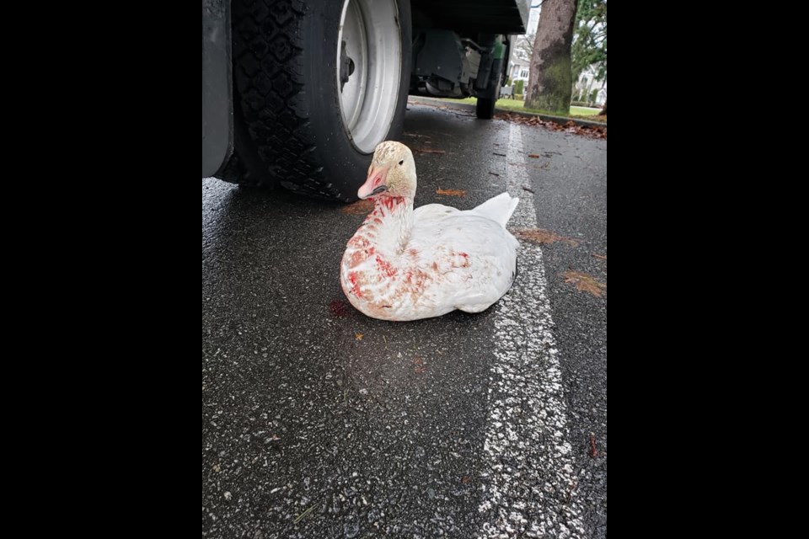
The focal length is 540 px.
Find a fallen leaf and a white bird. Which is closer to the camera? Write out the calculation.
Fallen leaf: at (543, 236), depth ≈ 149.7 cm
White bird: at (424, 248), depth ≈ 104.4 cm
Depths: 104.4 < 149.7
Answer: white bird
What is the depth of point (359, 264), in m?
0.99
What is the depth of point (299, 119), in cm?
123.7
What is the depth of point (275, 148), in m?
1.30
